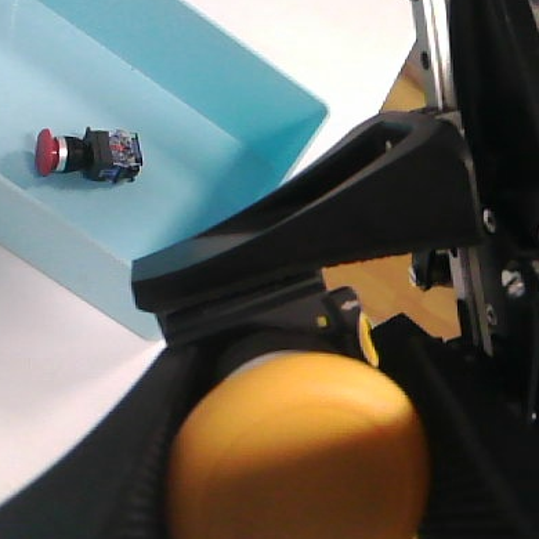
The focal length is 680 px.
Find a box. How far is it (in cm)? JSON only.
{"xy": [223, 203], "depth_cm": 61.7}
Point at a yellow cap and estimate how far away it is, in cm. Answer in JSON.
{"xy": [297, 458], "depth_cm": 9.0}
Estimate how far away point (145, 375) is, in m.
0.111
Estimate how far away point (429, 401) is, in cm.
10.2
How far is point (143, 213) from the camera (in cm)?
57.4
